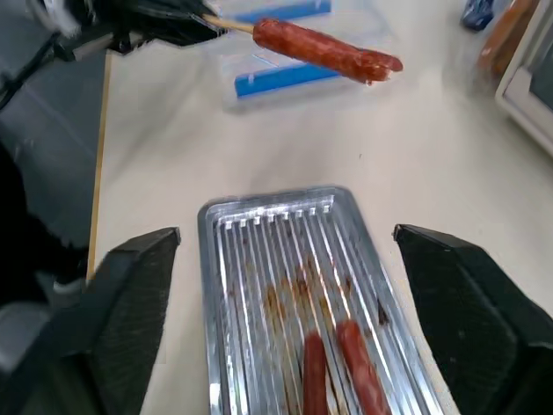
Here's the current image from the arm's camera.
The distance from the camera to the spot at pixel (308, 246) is 28.7 centimetres.
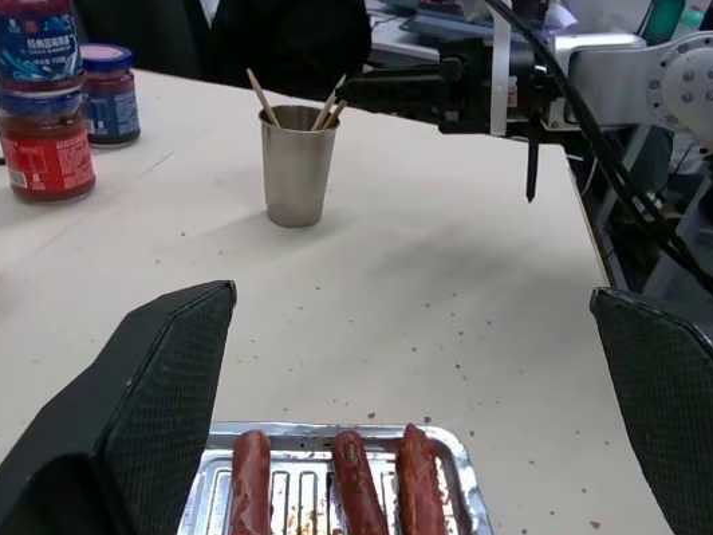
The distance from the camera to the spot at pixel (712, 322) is 7.4 centimetres.
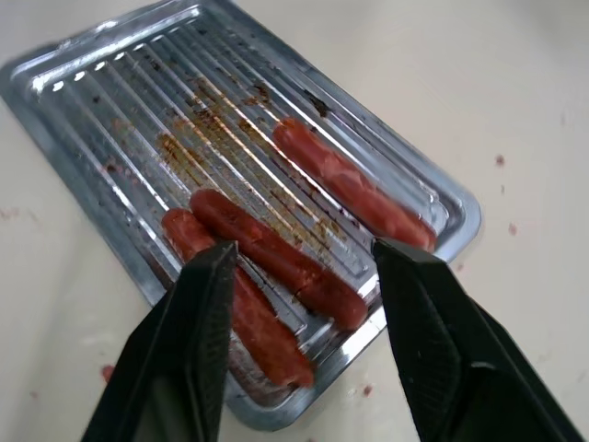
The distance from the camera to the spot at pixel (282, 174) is 18.9 centimetres.
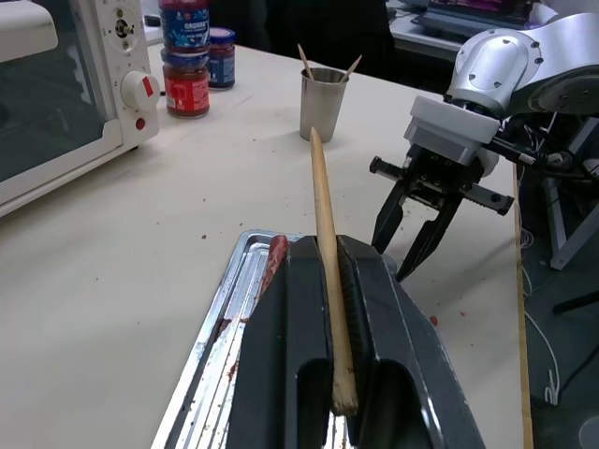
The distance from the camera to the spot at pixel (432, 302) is 31.8 centimetres.
